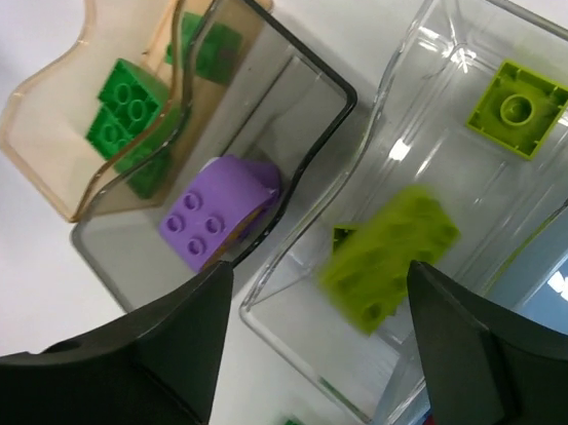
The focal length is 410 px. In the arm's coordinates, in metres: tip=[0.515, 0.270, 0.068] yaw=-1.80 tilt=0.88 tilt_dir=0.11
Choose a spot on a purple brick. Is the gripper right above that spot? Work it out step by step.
Purple brick: pixel (231, 191)
Going straight down, the gripper lands at: (362, 250)
Gap right in the image ≈ -0.058 m
Gap up in the image ≈ 0.030 m
Image right, in the arm's axes = (cos(yaw), sin(yaw)) = (cos(-1.80), sin(-1.80)) = (-0.227, -0.974)
Image up, in the arm's axes = (-sin(yaw), cos(yaw)) = (0.974, -0.227)
Move = gap right * image right + gap up * image up = -0.058 * (-0.227, -0.974) + 0.030 * (0.974, -0.227) = (0.042, 0.050) m
Goal = tip + move = (0.515, 0.270) + (0.042, 0.050) = (0.557, 0.320) m
Distance to move = sqrt(0.042^2 + 0.050^2) = 0.065 m
Lined up (within 0.02 m)? 0.065 >= 0.02, so no
